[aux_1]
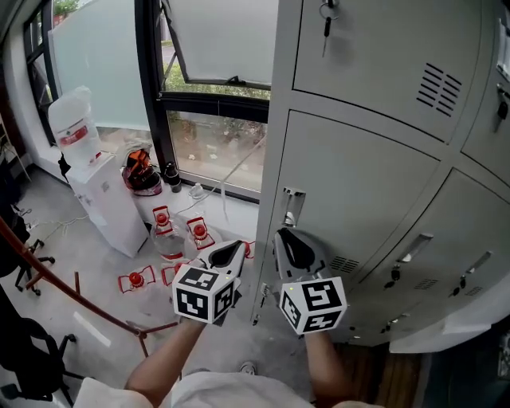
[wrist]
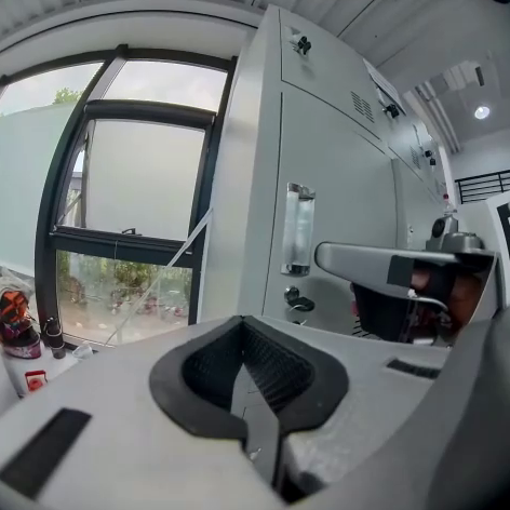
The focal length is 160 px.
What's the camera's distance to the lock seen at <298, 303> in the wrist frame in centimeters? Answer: 16.4
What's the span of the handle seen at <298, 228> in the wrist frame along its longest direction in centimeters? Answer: 10.4
